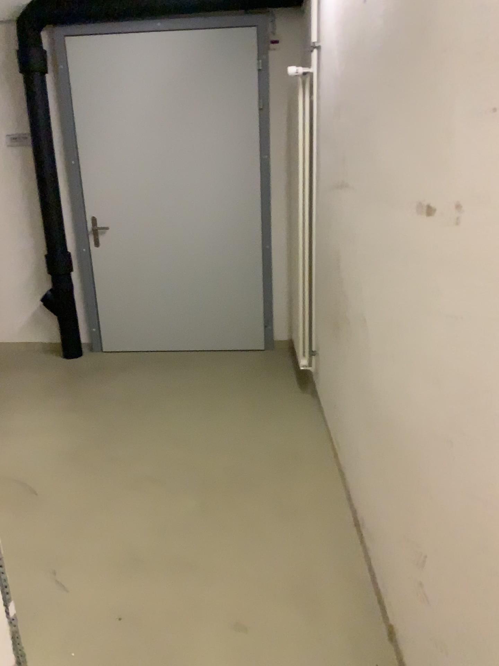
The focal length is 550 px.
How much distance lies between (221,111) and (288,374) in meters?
1.94

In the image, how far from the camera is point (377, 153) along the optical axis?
68.9 inches

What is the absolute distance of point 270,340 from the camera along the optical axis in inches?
174

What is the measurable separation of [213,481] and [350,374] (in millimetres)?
866

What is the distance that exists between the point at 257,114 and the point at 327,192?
5.00ft

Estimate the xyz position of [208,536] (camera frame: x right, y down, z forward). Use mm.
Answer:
(-166, 862, 2238)

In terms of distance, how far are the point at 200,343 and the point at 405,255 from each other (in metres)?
3.07

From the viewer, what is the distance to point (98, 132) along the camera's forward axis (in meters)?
4.00

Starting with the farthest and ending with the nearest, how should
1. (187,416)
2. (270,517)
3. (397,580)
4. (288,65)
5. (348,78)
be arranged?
(288,65)
(187,416)
(270,517)
(348,78)
(397,580)

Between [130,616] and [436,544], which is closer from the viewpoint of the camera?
[436,544]

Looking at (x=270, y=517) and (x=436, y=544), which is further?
(x=270, y=517)

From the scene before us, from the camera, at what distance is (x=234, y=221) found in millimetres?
4133

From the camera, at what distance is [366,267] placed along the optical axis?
6.43ft

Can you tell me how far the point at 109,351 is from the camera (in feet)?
14.7

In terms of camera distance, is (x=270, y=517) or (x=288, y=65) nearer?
(x=270, y=517)

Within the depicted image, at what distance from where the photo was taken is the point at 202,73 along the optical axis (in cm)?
383

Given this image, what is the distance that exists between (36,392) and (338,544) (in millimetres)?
2452

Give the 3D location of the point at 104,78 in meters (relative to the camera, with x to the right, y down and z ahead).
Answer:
(-1.03, -1.76, 3.88)

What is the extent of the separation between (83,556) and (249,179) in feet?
9.28

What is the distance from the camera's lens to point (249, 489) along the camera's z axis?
2.56 metres

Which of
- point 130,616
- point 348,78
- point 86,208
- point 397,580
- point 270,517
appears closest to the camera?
point 397,580

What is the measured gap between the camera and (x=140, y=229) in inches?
165

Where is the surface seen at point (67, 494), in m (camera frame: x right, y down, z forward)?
(-0.85, 0.79, 2.56)
